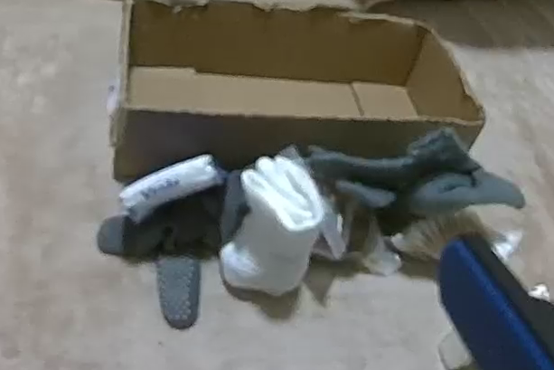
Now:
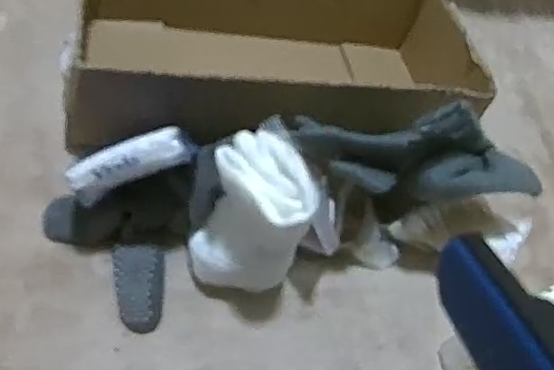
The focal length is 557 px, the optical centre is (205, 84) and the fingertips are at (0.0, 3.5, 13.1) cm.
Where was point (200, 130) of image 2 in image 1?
[229, 158]
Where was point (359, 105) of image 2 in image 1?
[364, 135]
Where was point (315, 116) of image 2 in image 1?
[325, 145]
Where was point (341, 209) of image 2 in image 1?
[348, 222]
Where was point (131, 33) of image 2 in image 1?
[168, 79]
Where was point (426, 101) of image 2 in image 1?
[420, 130]
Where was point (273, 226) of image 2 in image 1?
[288, 232]
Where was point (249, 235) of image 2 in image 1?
[271, 244]
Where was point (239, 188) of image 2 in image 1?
[260, 204]
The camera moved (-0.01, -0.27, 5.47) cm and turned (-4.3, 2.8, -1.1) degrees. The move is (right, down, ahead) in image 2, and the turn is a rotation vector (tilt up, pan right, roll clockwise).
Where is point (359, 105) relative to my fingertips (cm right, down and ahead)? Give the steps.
Same point in image 1: (364, 135)
Lens distortion: too large to triangulate
Depth by eye ≈ 30.2 cm
Right of the camera ≈ 8.6 cm
Down from the camera ≈ 1.1 cm
Offset = (right, down, depth) − fingertips = (8.6, 1.1, 30.2) − (0.0, 3.5, 13.1) = (8.6, -2.4, 17.1) cm
Between the fingers? no
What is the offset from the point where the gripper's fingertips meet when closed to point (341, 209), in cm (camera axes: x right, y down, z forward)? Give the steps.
Same point in image 1: (348, 222)
Lens distortion: too large to triangulate
Depth by eye ≈ 26.2 cm
Right of the camera ≈ 6.6 cm
Down from the camera ≈ 6.1 cm
Offset = (right, down, depth) − fingertips = (6.6, 6.1, 26.2) − (0.0, 3.5, 13.1) = (6.6, 2.6, 13.1) cm
Between the fingers? no
